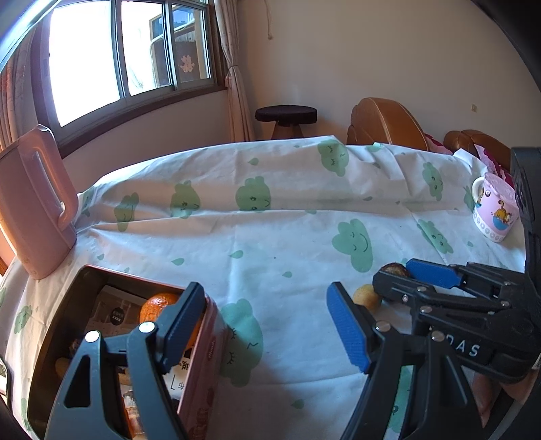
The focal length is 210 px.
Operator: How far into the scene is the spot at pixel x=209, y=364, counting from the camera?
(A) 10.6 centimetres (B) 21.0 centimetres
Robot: (A)
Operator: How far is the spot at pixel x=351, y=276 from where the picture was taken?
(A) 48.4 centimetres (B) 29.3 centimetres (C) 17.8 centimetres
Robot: (C)
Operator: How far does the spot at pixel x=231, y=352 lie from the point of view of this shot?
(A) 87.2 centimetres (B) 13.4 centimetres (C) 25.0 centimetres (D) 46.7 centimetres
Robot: (B)
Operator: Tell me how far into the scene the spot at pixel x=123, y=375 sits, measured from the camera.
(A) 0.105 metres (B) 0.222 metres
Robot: (A)
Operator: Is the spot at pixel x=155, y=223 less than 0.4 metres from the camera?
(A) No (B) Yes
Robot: (B)
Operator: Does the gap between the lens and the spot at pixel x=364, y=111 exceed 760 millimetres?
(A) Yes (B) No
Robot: (A)
